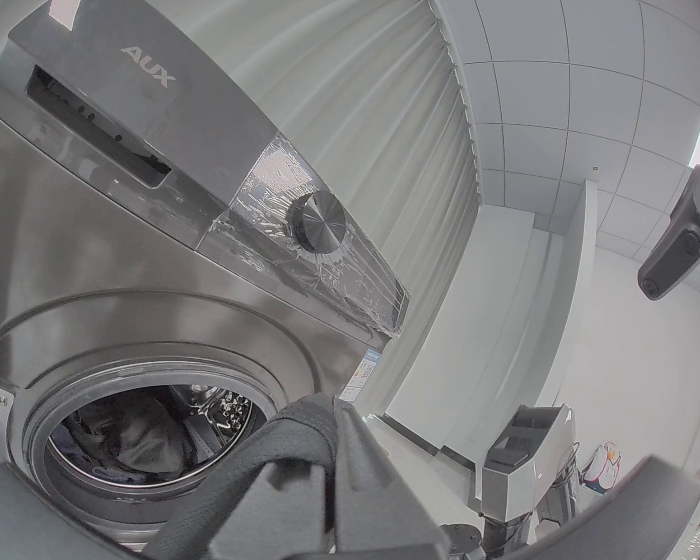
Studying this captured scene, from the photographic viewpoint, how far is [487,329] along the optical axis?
2283 mm

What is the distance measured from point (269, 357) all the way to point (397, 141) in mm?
1313

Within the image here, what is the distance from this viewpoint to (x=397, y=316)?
16.13 inches

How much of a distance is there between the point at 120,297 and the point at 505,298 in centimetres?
287.3

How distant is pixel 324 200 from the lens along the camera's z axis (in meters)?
0.209

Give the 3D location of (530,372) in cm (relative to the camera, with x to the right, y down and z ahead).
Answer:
(185.0, 92.5, 197.5)

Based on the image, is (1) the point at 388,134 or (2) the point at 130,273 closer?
(2) the point at 130,273

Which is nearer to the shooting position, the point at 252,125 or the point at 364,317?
the point at 252,125

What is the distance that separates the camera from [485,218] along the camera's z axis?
2704 mm

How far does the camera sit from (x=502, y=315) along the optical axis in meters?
2.265

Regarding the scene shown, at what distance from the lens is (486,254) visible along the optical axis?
8.401 feet

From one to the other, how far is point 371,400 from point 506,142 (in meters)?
2.697

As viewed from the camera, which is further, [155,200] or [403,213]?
[403,213]

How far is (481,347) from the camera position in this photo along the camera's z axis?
88.22 inches

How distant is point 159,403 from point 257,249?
43.5 cm

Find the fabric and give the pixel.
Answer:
(253,473)

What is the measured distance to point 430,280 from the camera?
2.092m

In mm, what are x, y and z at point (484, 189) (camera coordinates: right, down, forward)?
(1634, -1070, 2518)
